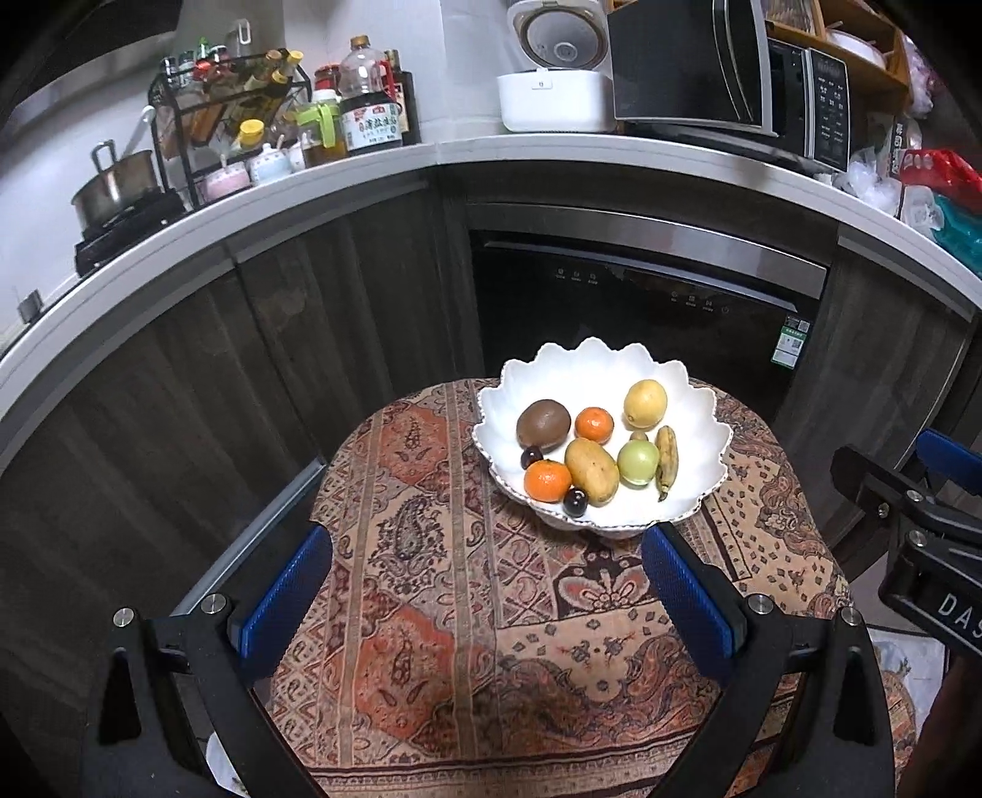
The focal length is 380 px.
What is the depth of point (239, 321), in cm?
35.9
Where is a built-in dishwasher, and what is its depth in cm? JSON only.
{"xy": [645, 320], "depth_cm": 55.4}
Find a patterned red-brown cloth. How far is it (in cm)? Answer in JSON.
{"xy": [430, 614], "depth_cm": 30.9}
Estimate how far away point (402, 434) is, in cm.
48.8
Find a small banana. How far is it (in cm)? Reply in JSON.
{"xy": [666, 453], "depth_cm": 37.5}
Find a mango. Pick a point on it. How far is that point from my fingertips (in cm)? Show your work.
Where the fingertips would meet: at (485, 515), depth ≈ 13.1 cm
Mango: at (591, 471), depth ≈ 37.0 cm
Ahead = object depth - fingertip depth = 37.0 - 13.1 = 23.9 cm
Right of the fingertips ≈ 10.7 cm
Down from the fingertips ≈ 2.0 cm
Straight-line distance = sqrt(ahead^2 + right^2 + down^2) = sqrt(23.9^2 + 10.7^2 + 2.0^2) = 26.3 cm
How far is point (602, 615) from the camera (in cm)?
29.4
